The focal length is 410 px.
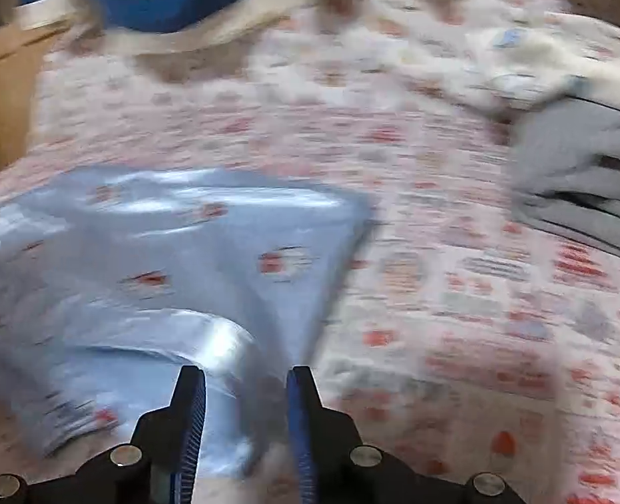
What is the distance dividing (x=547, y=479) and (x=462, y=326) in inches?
3.62

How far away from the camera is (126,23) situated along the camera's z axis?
17.83 inches

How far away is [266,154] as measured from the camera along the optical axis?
39.2 cm

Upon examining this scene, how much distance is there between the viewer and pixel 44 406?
172mm

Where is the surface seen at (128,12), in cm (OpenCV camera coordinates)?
(-22.6, -32.3, 43.7)

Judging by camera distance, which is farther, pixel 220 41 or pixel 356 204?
pixel 220 41

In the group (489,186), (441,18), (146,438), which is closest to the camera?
(146,438)

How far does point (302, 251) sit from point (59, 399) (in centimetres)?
16.1

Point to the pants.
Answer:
(146, 277)

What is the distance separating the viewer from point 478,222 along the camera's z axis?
27.5 centimetres

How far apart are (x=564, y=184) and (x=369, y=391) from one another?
19.2 cm

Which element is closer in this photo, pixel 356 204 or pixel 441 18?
pixel 356 204

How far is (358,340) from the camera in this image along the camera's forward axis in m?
0.200

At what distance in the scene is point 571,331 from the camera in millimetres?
189

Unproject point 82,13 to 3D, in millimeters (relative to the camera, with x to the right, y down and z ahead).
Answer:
(-342, -389, 496)

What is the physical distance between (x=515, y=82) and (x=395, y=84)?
0.202 m

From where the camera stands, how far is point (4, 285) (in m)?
0.234

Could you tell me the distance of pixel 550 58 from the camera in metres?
0.251
